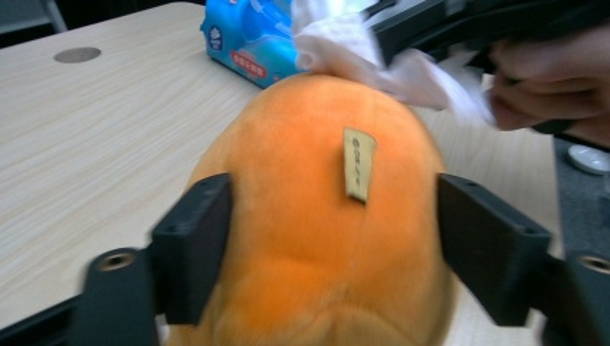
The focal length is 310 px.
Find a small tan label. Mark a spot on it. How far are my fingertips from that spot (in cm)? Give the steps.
Where the fingertips would meet: at (331, 194), depth ~ 11.4 cm
Small tan label: at (357, 165), depth ~ 8.3 cm
Ahead = object depth - fingertip depth = 8.3 - 11.4 = -3.1 cm
Right of the fingertips ~ 0.4 cm
Down from the fingertips ~ -1.0 cm
Distance = sqrt(ahead**2 + right**2 + down**2) = sqrt((-3.1)**2 + 0.4**2 + (-1.0)**2) = 3.3 cm
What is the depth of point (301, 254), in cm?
7.7
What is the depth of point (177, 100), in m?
0.31
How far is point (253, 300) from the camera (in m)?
0.07
